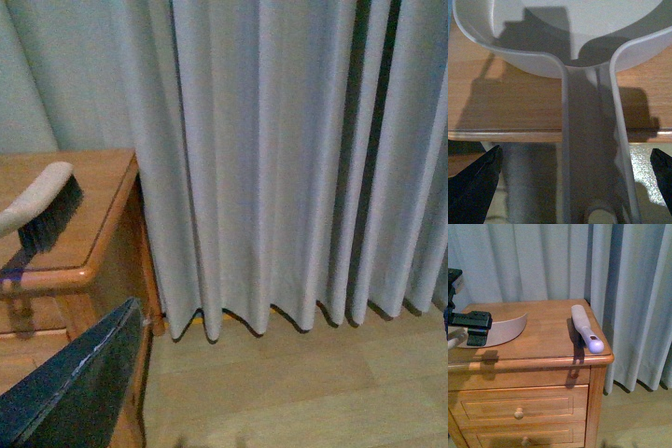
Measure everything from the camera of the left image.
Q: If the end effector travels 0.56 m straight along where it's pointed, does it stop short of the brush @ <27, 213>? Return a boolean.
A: false
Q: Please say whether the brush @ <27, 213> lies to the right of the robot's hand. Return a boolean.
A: false
